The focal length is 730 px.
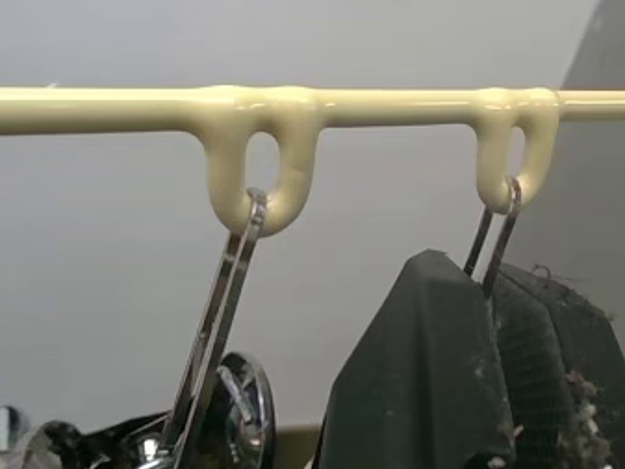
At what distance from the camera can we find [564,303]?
0.08m

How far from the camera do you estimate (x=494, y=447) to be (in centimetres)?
6.2

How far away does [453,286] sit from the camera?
7.9 cm

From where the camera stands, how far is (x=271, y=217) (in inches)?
4.07

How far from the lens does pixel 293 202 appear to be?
0.10 meters

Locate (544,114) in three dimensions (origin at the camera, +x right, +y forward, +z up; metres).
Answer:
(0.035, 0.109, 0.018)

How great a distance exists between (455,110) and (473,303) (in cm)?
4.0

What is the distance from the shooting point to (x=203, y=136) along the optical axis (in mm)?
96

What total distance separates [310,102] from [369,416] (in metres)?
0.05

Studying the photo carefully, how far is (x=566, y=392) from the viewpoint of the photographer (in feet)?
0.22

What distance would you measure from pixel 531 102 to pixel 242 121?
44mm

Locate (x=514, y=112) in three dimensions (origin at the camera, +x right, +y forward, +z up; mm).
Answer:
(30, 108, 18)

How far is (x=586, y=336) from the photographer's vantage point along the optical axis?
75 mm

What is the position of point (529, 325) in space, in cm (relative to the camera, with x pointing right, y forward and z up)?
(2.4, 7.8, -1.0)

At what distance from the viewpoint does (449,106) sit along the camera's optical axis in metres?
0.11
